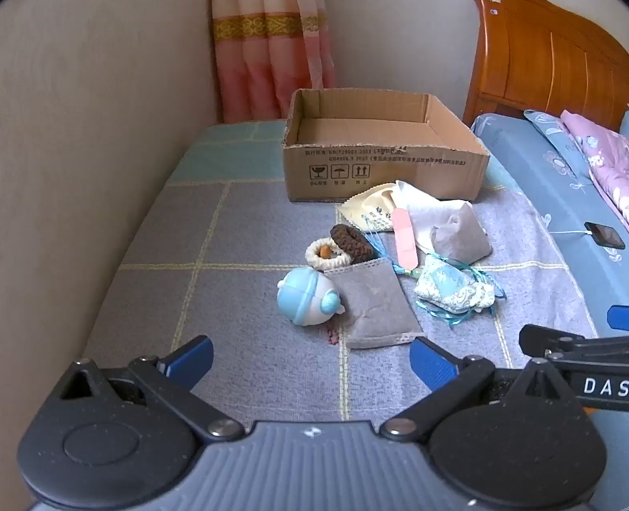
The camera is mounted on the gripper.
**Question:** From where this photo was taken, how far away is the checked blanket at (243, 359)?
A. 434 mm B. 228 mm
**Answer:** B

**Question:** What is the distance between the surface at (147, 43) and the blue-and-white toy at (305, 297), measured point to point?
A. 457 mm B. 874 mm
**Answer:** A

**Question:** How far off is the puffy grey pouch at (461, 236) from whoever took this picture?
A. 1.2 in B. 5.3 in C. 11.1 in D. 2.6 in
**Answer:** C

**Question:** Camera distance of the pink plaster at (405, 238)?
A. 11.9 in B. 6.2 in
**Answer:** A

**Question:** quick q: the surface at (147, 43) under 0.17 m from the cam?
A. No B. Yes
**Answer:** A

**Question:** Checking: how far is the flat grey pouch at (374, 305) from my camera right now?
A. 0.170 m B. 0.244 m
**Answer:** B

